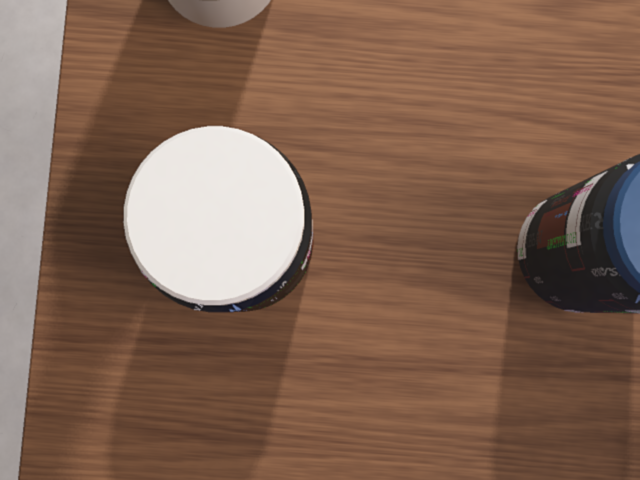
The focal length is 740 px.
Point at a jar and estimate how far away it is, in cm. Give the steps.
Position in the image: (219, 221)
Endpoints: (124, 220), (311, 220)
Size in the image = 311 − 124 = 187 px
Real size ≈ 8.3 cm
Distance = focal length × real size / size in the image = 740 × 8.3 / 187 = 32.8 cm
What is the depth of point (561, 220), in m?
0.365
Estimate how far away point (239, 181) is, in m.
0.320
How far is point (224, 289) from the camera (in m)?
0.316
